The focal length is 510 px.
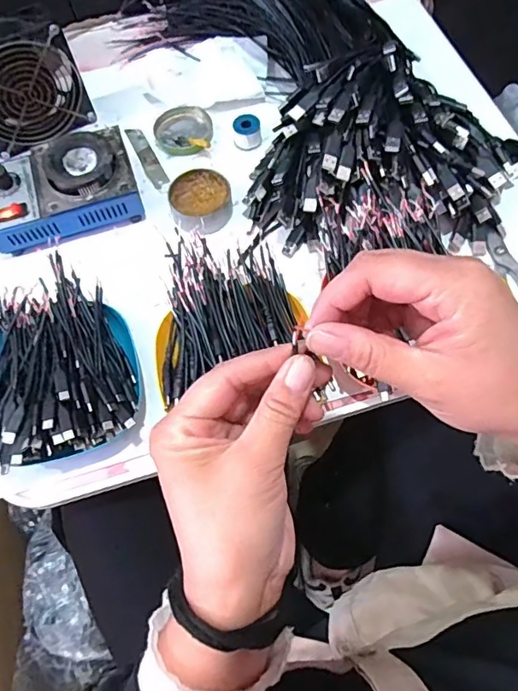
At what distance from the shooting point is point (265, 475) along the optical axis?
22.7 centimetres

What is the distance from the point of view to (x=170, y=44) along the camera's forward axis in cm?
62.3

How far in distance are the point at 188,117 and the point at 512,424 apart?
0.506 meters

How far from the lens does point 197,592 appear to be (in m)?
0.230

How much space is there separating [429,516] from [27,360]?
1.314 ft

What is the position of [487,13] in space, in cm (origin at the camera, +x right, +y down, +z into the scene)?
(38.8, -56.3, 85.8)

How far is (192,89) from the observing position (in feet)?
1.911

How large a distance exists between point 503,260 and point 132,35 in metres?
0.529

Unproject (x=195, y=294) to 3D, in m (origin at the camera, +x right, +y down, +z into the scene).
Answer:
(-0.054, -0.043, 0.427)

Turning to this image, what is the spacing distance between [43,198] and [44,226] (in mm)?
26

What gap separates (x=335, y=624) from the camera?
1.365ft

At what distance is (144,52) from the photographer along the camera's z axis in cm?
62.5

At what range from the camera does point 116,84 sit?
614 millimetres

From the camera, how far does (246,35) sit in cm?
61.1

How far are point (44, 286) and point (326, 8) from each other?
0.463 metres

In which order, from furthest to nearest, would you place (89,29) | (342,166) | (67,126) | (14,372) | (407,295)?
(89,29), (67,126), (342,166), (14,372), (407,295)

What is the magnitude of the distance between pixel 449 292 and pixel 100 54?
24.24 inches

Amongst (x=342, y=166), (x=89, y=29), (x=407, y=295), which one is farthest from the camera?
(x=89, y=29)

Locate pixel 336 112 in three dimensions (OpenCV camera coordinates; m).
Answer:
(0.070, -0.211, 0.459)

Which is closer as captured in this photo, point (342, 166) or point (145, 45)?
point (342, 166)

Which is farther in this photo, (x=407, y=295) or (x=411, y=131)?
(x=411, y=131)

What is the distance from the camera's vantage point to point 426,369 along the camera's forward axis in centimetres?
22.8

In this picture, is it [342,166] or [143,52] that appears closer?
[342,166]
